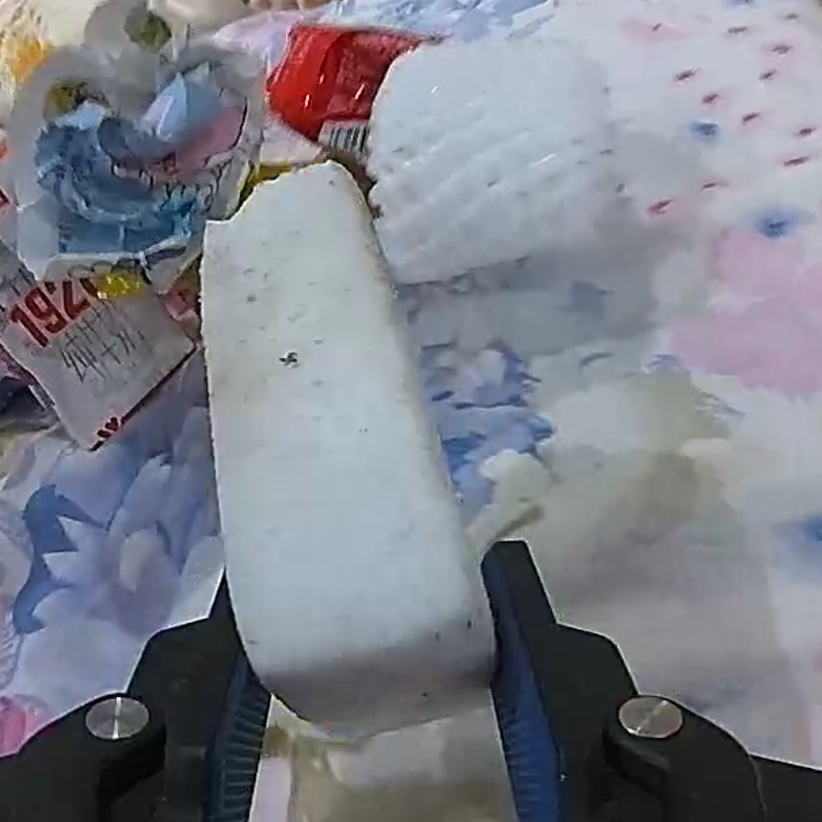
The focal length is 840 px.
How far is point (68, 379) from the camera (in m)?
0.230
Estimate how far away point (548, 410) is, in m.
0.185
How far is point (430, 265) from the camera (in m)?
0.193
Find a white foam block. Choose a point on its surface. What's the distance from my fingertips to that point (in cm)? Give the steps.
Where the fingertips would meet: pixel (380, 576), depth ≈ 12.9 cm
White foam block: pixel (337, 446), depth ≈ 10.1 cm
Ahead = object depth - fingertip depth = 10.1 - 12.9 = -2.8 cm
Right of the fingertips ≈ -0.6 cm
Down from the fingertips ≈ -2.4 cm
Distance = √(ahead² + right² + down²) = √((-2.8)² + (-0.6)² + (-2.4)²) = 3.7 cm
